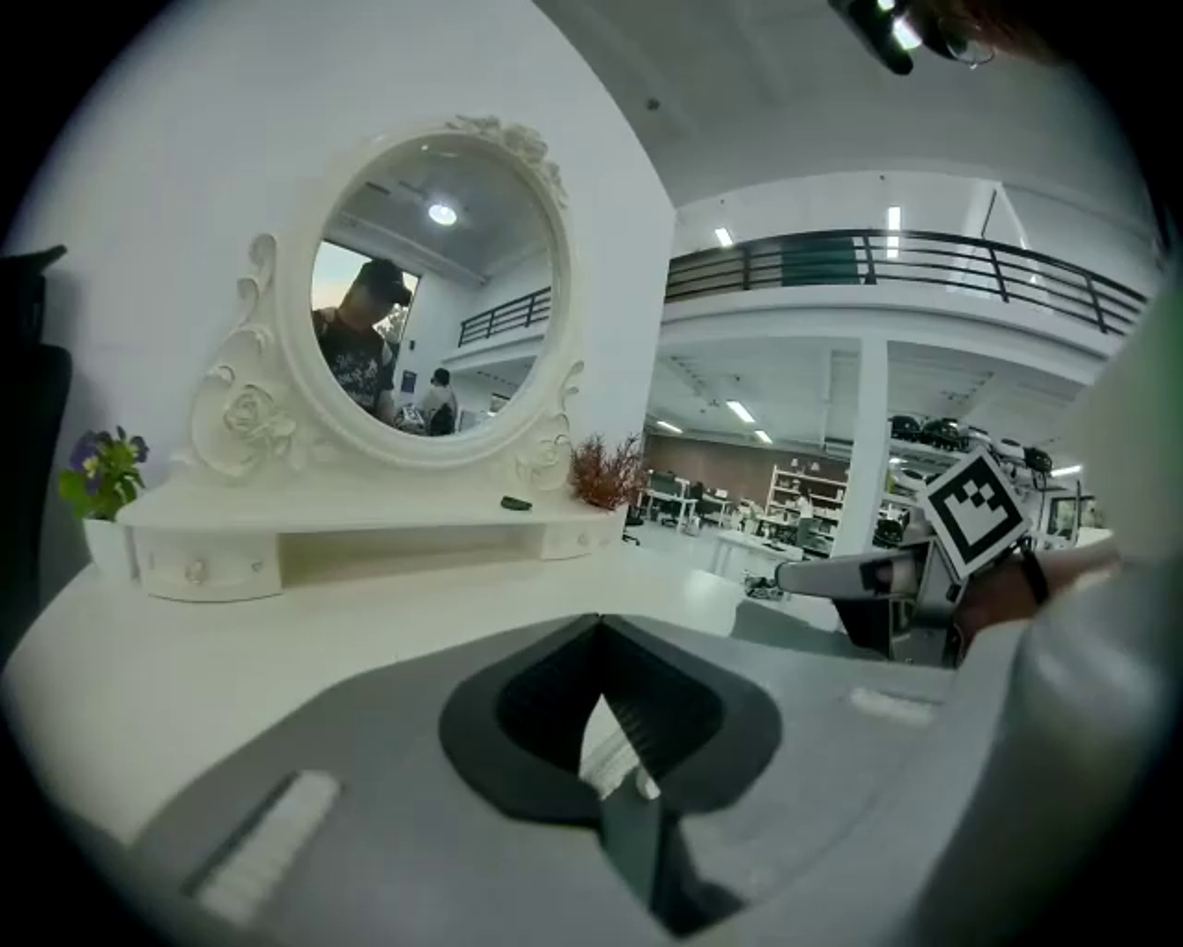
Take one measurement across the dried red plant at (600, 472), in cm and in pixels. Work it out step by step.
Real size: about 17.2 cm
Opposite edges: (572, 472), (644, 472)
Size in the image = 644 - 572 = 72 px
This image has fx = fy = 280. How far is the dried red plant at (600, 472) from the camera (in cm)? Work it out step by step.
Distance from the camera = focal length * real size / size in the image = 280 * 17.2 / 72 = 66.9 cm
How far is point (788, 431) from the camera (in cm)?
401.3
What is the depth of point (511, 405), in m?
0.513
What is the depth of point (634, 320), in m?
0.762
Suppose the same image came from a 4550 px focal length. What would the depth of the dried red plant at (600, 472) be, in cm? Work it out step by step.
Distance from the camera = focal length * real size / size in the image = 4550 * 17.2 / 72 = 1086.9 cm
